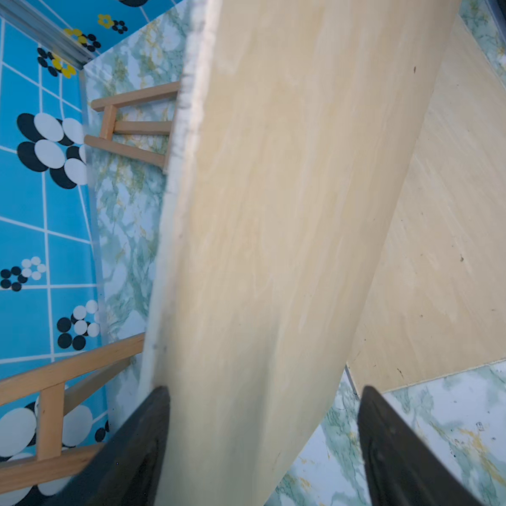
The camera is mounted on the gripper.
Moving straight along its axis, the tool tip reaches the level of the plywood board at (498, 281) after 20.9 cm.
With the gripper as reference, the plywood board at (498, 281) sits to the right.
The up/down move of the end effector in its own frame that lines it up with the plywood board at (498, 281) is 9.9 cm down.
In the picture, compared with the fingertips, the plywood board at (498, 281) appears higher.
